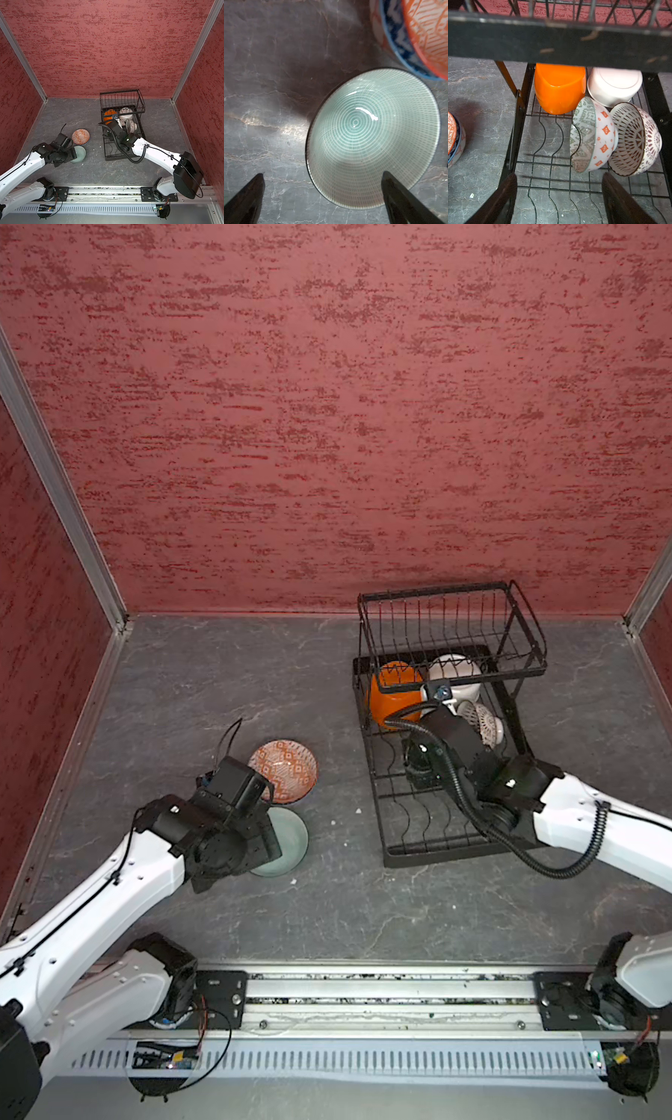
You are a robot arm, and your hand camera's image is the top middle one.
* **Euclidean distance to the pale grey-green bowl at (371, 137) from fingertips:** 0.083 metres
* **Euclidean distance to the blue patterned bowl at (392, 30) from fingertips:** 0.103 metres
